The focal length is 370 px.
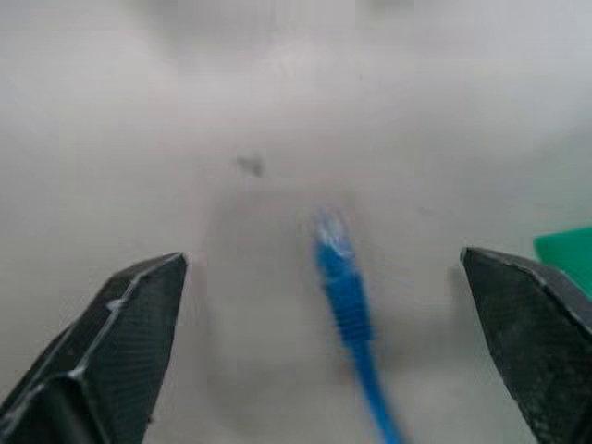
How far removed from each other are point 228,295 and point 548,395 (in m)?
0.081

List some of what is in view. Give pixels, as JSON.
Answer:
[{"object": "blue cable", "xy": [344, 283]}]

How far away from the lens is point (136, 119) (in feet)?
0.386

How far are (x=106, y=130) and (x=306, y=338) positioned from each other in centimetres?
9.1

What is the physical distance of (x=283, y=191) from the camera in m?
0.119

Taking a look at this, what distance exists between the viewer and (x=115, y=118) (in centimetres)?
11.7

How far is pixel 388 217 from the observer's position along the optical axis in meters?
0.120

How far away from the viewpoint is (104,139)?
11.5cm

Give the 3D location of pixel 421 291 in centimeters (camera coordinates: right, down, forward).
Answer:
(4.1, 2.2, 11.5)

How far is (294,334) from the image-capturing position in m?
0.110

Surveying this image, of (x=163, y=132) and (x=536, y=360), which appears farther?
(x=163, y=132)

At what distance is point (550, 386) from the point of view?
0.066m

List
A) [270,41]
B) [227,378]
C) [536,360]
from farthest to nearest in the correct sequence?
[270,41] → [227,378] → [536,360]

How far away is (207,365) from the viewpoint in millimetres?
104

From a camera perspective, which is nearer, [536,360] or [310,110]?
[536,360]

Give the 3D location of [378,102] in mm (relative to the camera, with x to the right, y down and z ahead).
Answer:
(31, -44, 131)

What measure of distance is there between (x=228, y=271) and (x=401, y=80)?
0.093 meters

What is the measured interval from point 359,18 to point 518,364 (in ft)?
0.410
